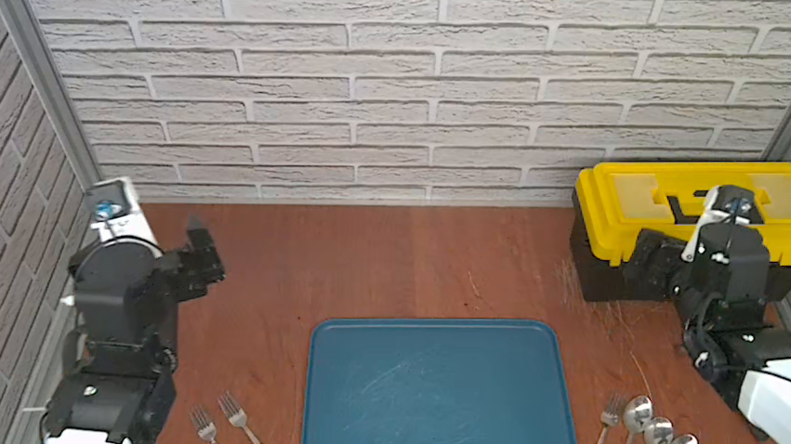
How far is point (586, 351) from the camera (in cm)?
103.8
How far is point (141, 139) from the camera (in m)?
1.162
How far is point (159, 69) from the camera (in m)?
1.056
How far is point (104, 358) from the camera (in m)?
0.564
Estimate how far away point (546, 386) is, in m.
0.985
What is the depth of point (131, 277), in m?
0.539
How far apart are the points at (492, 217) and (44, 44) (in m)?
0.769
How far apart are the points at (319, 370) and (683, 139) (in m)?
0.735
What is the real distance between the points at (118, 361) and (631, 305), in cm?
81.4
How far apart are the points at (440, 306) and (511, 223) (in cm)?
23.1
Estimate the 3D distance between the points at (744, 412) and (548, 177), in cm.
69.2
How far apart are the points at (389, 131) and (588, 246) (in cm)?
38.6
